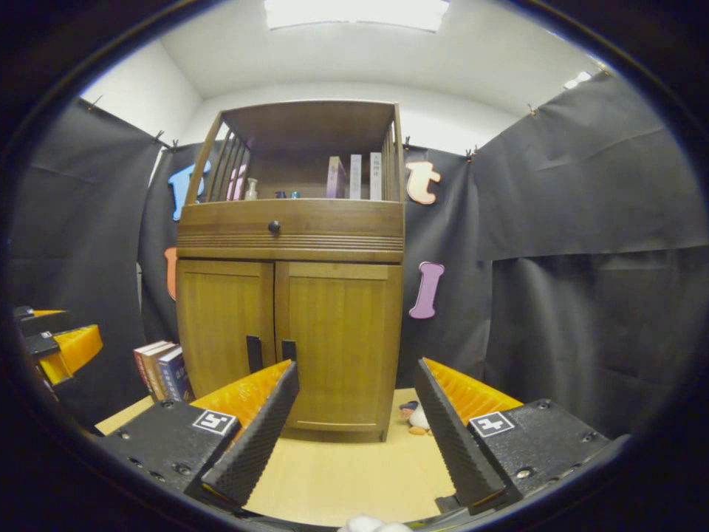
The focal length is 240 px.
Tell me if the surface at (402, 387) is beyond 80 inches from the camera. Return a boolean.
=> false
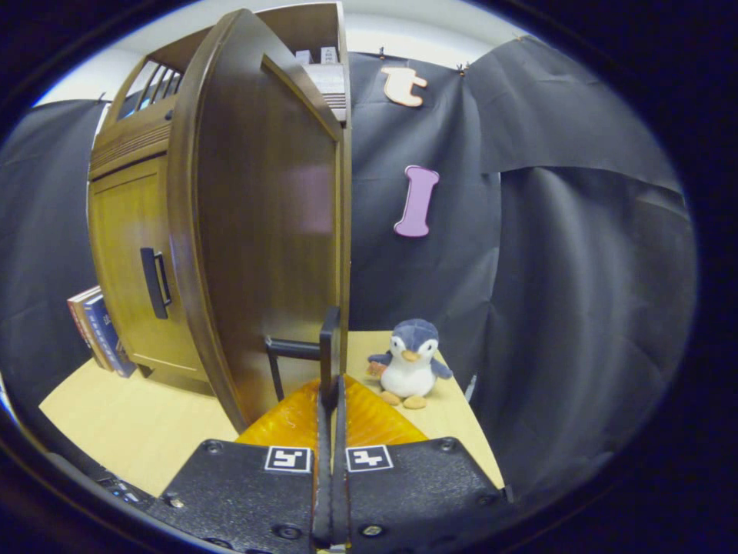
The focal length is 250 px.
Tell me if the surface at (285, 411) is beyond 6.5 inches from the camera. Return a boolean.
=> false
